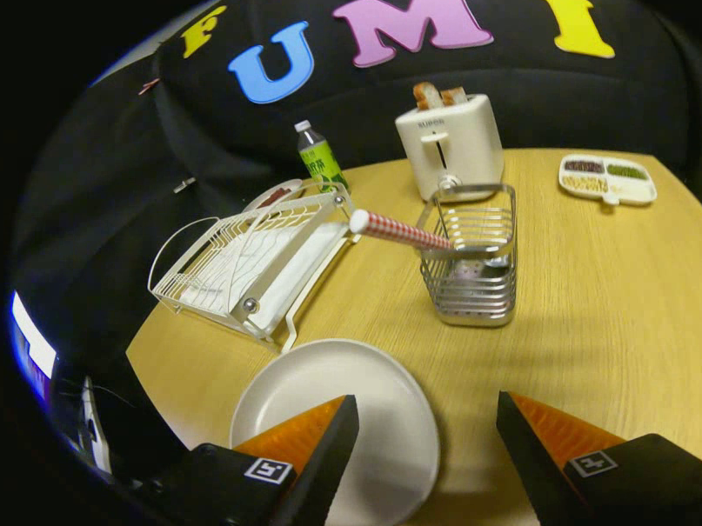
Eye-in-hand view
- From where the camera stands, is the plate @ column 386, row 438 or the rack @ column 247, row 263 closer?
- the plate
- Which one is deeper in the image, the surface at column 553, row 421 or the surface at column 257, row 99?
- the surface at column 257, row 99
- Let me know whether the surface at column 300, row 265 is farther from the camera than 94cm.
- no
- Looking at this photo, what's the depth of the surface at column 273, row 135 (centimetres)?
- ~81.3cm
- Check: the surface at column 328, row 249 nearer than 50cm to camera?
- yes
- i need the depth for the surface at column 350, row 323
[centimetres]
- ~29.4cm
